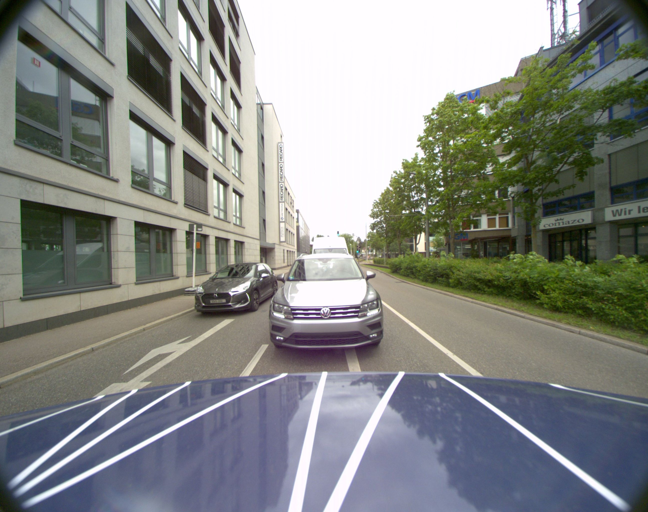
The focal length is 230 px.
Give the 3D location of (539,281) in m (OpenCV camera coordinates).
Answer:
(5.50, 0.60, 5.85)

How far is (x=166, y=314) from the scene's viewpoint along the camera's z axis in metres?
6.94

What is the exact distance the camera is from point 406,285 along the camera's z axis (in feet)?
44.8

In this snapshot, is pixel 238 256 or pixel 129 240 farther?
pixel 238 256

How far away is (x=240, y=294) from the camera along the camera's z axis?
6.41m

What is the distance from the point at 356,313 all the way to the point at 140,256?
8.23 m

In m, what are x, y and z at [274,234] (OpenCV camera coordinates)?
(-6.31, -2.93, 28.20)

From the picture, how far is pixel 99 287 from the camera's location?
20.8 ft

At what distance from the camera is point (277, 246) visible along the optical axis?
29.1 meters

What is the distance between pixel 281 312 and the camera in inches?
131

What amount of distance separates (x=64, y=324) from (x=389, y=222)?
3646 centimetres

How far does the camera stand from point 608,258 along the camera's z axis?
1238cm

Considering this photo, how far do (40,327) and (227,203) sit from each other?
11075 millimetres

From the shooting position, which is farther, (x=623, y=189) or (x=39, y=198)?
(x=623, y=189)

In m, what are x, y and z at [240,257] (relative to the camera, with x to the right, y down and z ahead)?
(-6.48, -0.07, 17.34)

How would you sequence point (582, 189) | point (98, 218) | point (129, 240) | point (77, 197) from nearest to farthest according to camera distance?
1. point (77, 197)
2. point (98, 218)
3. point (129, 240)
4. point (582, 189)

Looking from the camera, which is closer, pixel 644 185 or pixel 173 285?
pixel 173 285

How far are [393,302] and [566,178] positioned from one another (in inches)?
620

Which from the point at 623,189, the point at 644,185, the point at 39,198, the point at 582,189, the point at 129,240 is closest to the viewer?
the point at 39,198

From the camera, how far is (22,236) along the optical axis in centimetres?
478

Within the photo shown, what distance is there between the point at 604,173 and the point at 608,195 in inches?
49.1

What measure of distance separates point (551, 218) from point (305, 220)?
193 feet

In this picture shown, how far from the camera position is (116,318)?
650cm
